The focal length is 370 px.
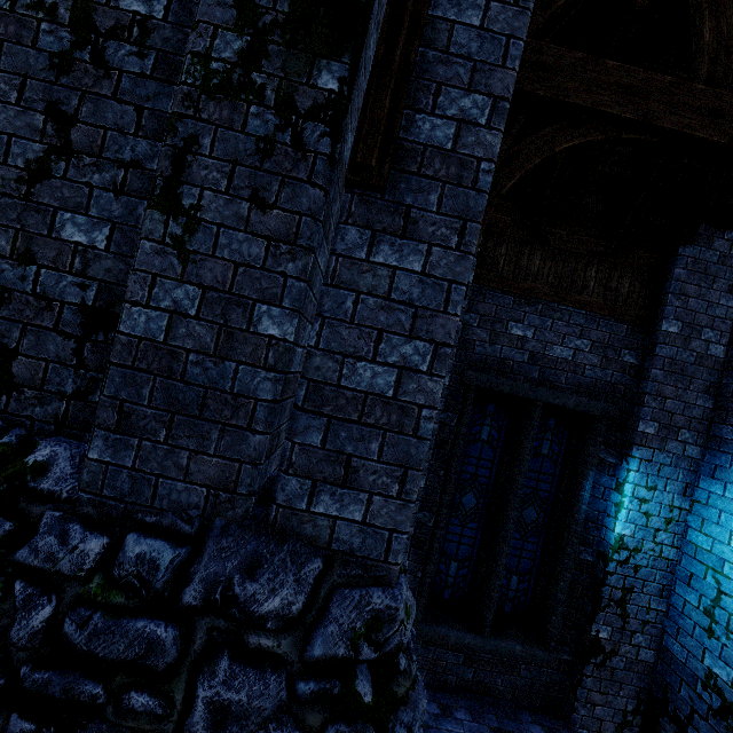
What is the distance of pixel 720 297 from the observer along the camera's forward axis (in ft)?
17.3

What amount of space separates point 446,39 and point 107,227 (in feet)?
7.82

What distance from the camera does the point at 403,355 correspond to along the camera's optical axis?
2.13 metres

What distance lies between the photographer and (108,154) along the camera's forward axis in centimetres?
238

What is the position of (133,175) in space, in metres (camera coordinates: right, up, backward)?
(-1.51, 1.24, -2.38)

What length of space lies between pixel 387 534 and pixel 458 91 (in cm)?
262

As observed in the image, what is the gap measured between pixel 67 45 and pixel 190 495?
117 inches

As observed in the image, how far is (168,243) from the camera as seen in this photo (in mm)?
2098

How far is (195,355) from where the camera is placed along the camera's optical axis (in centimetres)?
210

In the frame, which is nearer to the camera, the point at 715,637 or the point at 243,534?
the point at 243,534

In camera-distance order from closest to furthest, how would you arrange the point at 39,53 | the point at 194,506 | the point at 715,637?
the point at 194,506
the point at 39,53
the point at 715,637

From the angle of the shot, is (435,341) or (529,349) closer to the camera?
(435,341)

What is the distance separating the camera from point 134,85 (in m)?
2.38

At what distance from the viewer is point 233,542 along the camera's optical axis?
6.68 ft

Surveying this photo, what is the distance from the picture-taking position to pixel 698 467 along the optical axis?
17.3 feet

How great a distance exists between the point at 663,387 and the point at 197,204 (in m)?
6.22

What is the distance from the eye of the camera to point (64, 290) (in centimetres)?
236

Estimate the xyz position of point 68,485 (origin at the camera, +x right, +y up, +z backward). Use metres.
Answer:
(-1.72, -0.68, -2.11)

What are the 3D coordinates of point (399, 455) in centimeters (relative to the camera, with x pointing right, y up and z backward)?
(19, -52, -213)

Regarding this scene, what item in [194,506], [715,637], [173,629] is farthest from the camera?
[715,637]

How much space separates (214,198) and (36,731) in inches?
111

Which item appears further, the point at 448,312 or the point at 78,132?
the point at 78,132

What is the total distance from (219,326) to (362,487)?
48.8 inches
